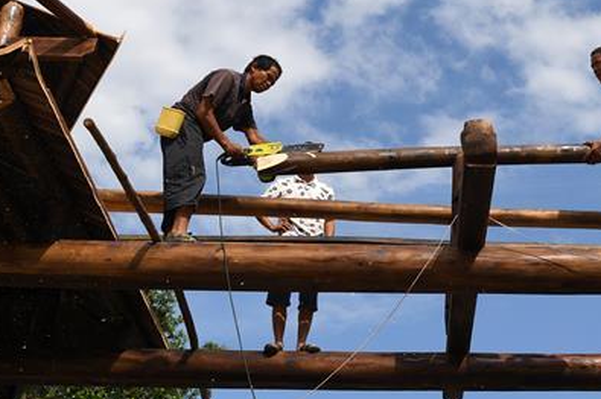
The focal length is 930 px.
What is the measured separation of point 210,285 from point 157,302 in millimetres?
12313

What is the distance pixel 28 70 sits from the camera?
20.1 ft

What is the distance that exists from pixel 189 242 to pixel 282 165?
1.22m

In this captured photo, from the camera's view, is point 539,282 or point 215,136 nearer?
point 539,282

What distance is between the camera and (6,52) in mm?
5949

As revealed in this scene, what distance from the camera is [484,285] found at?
6757 mm

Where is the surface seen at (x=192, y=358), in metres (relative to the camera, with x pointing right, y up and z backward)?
(-0.89, -1.33, -8.22)

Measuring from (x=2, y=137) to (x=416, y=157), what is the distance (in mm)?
3132

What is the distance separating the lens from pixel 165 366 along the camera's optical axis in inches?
325

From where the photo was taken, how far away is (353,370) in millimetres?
8011

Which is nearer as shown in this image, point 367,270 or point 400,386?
point 367,270

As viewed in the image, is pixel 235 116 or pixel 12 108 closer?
pixel 12 108

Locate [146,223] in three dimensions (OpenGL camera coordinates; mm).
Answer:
(-1113, -163, -7139)

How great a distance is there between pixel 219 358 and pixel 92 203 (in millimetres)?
1736

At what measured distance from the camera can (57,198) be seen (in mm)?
7536

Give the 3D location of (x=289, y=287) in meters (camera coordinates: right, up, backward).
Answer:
(-0.06, -0.64, -7.06)

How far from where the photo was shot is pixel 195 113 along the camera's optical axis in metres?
8.26

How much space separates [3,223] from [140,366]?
165 cm

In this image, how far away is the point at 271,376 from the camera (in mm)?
8124

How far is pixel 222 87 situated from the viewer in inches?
332

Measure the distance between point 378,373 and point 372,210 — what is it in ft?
4.66
